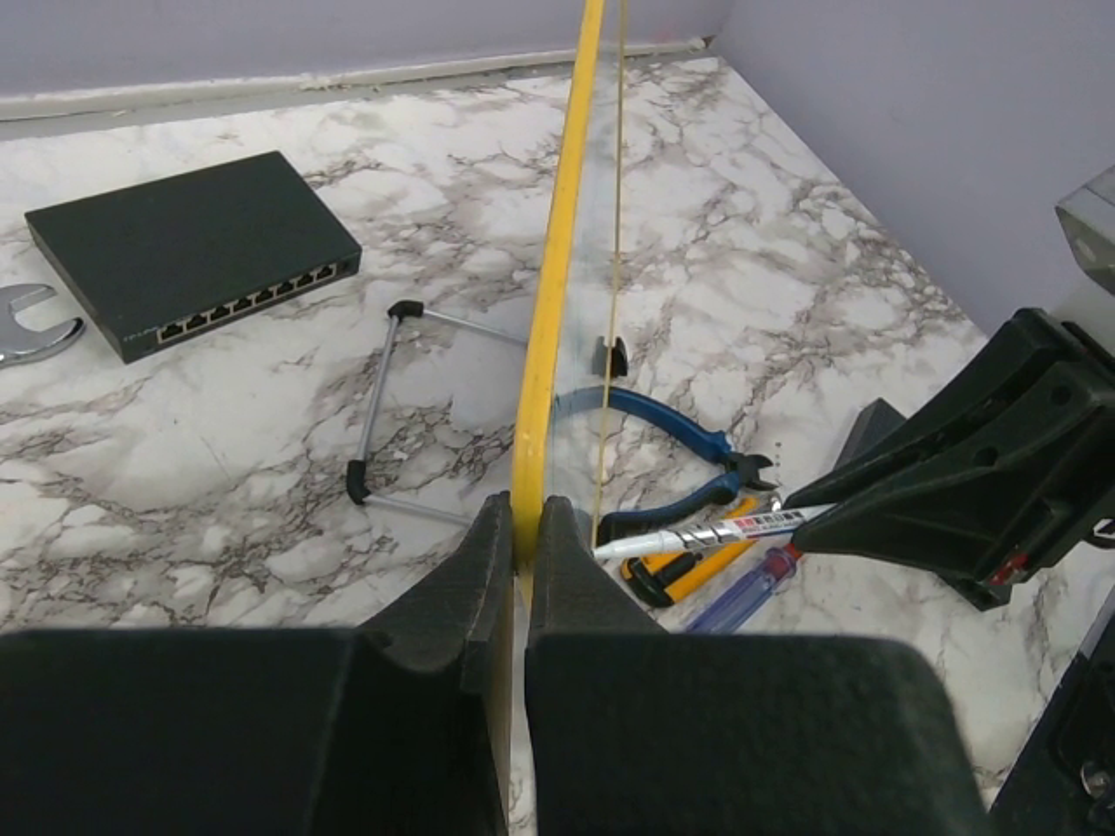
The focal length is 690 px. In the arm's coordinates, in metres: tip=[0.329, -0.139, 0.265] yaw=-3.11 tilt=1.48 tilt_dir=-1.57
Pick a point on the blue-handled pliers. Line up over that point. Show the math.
Blue-handled pliers: pixel (709, 444)
Spot straight below the gripper: (532, 512)
Error right in the image ≈ 0.201 m
Error up in the image ≈ 0.200 m
Image right, in the arm's axes = (cos(yaw), sin(yaw)) = (cos(-3.11), sin(-3.11)) = (-1.000, -0.032)
Image up, in the arm's axes = (-sin(yaw), cos(yaw)) = (0.032, -1.000)
Move = error right × image right + error up × image up = 0.201 × (-1.000, -0.032) + 0.200 × (0.032, -1.000) = (-0.195, -0.206) m
New position = tip + move = (0.329, -0.139) + (-0.195, -0.206) = (0.134, -0.345) m
Length of the move = √((-0.195)² + (-0.206)²) = 0.284 m
Lined up before moving (within 0.02 m)? 0.284 ≥ 0.02, so no
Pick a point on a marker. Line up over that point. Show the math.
Marker: pixel (772, 523)
Spot straight below the gripper: (532, 512)
Error right in the image ≈ 0.133 m
Error up in the image ≈ 0.061 m
Image right, in the arm's axes = (cos(yaw), sin(yaw)) = (cos(-3.11), sin(-3.11)) = (-1.000, -0.032)
Image up, in the arm's axes = (-sin(yaw), cos(yaw)) = (0.032, -1.000)
Move = error right × image right + error up × image up = 0.133 × (-1.000, -0.032) + 0.061 × (0.032, -1.000) = (-0.131, -0.065) m
New position = tip + move = (0.329, -0.139) + (-0.131, -0.065) = (0.198, -0.204) m
Length of the move = √((-0.131)² + (-0.065)²) = 0.146 m
Lined up before moving (within 0.02 m)? 0.146 ≥ 0.02, so no
